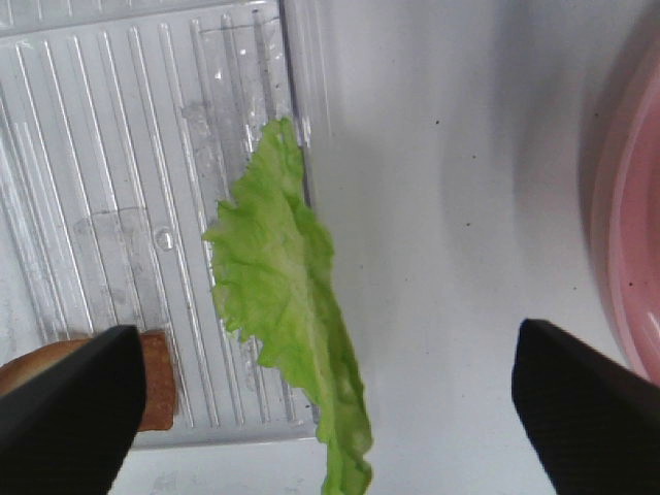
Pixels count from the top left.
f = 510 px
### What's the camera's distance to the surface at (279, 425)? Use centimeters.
Approx. 21.9 cm

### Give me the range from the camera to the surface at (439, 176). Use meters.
Approx. 0.187 m

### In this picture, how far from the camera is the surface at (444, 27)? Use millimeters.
Approx. 174 mm

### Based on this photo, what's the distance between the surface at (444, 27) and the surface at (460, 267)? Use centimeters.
Approx. 8.7 cm

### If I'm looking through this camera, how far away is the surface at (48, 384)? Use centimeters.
Approx. 8.9 cm

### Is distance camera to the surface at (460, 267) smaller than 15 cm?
No

